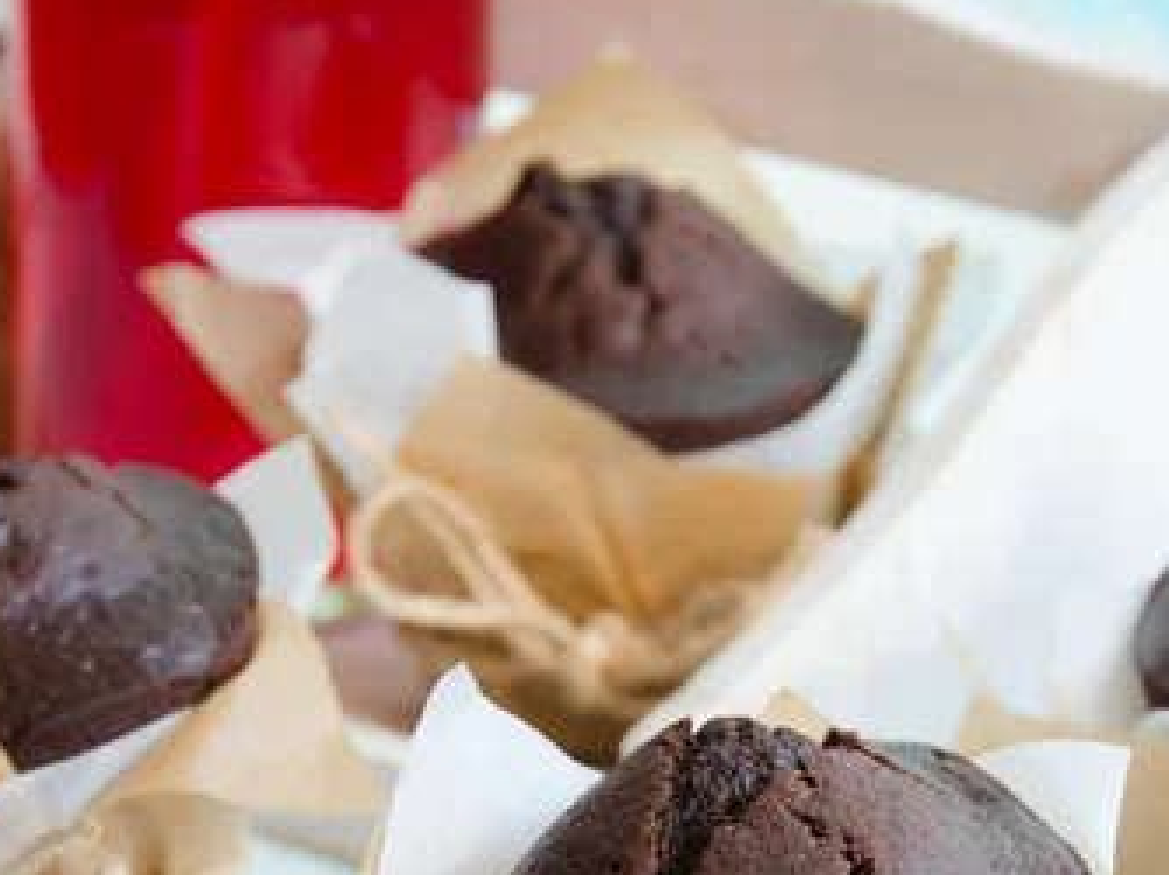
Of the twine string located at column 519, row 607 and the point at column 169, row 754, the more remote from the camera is the twine string located at column 519, row 607.
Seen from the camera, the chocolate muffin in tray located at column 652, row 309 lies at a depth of 736 millimeters.
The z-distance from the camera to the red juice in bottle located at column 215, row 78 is 774 millimeters.
